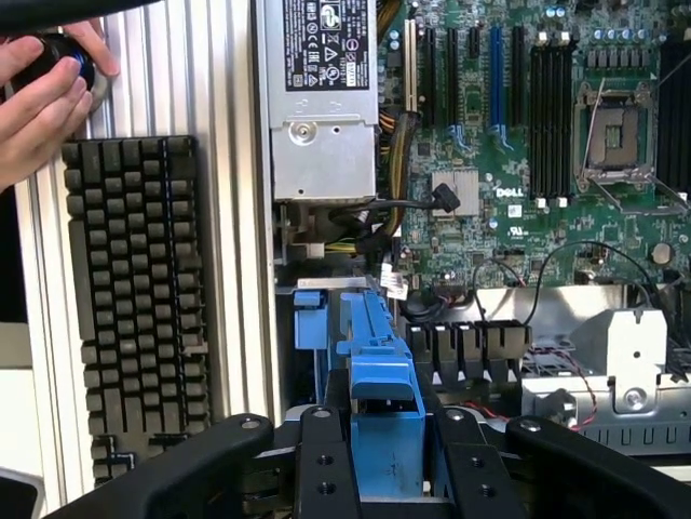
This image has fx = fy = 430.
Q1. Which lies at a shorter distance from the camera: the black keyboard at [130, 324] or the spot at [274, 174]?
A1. The spot at [274, 174].

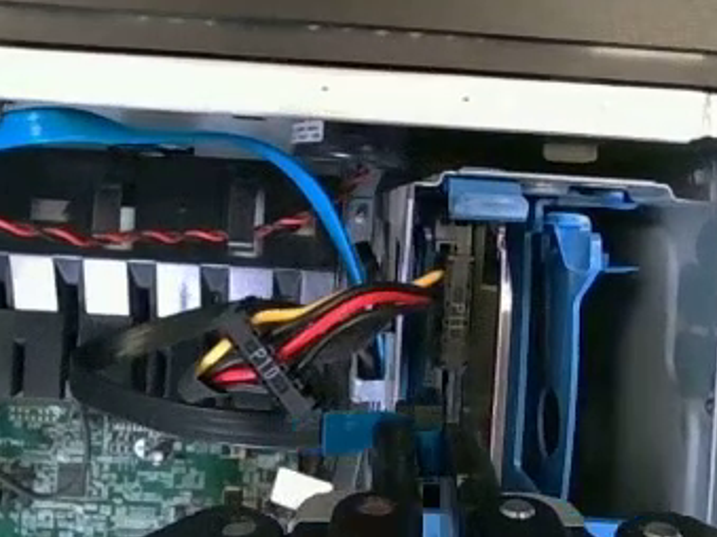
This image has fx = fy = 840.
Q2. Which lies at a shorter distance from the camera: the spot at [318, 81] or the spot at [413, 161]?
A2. The spot at [318, 81].

